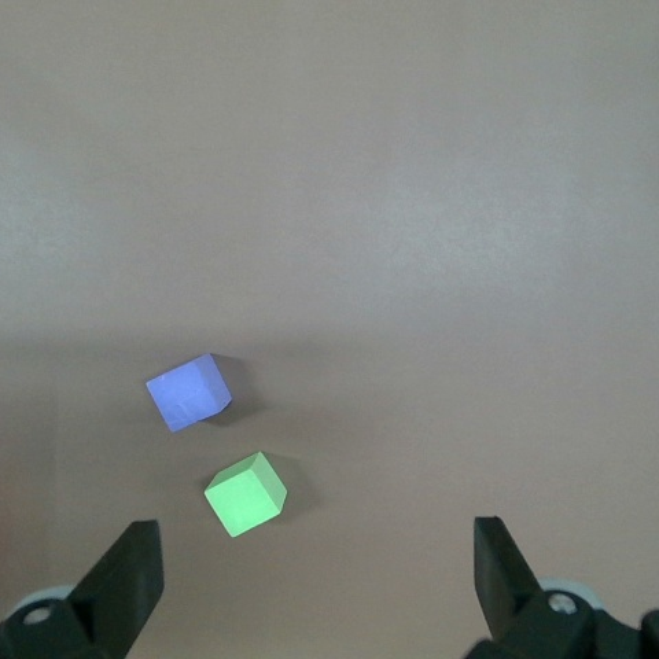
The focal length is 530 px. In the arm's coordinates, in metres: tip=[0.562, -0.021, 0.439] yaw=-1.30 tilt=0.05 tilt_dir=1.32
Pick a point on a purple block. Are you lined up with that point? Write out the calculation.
Purple block: pixel (191, 391)
Spot straight below the gripper: (359, 349)
Offset right in the picture ≈ -0.173 m
Offset up in the picture ≈ -0.036 m
Picture right, in the arm's axes = (cos(yaw), sin(yaw)) = (cos(-1.30), sin(-1.30)) = (0.267, -0.964)
Picture up, in the arm's axes = (-sin(yaw), cos(yaw)) = (0.964, 0.267)
Move = offset right × picture right + offset up × picture up = -0.173 × (0.267, -0.964) + (-0.036) × (0.964, 0.267) = (-0.081, 0.157) m
Goal = tip + move = (0.562, -0.021) + (-0.081, 0.157) = (0.481, 0.136) m
Length of the move = √((-0.081)² + 0.157²) = 0.177 m
Lined up (within 0.02 m)? 0.177 ≥ 0.02, so no
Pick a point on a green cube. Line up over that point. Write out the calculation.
Green cube: pixel (246, 494)
Spot straight below the gripper: (359, 349)
Offset right in the picture ≈ -0.120 m
Offset up in the picture ≈ -0.147 m
Picture right, in the arm's axes = (cos(yaw), sin(yaw)) = (cos(-1.30), sin(-1.30)) = (0.267, -0.964)
Picture up, in the arm's axes = (-sin(yaw), cos(yaw)) = (0.964, 0.267)
Move = offset right × picture right + offset up × picture up = -0.120 × (0.267, -0.964) + (-0.147) × (0.964, 0.267) = (-0.174, 0.076) m
Goal = tip + move = (0.562, -0.021) + (-0.174, 0.076) = (0.388, 0.055) m
Length of the move = √((-0.174)² + 0.076²) = 0.190 m
Lined up to begin with (within 0.02 m)? 0.190 ≥ 0.02, so no
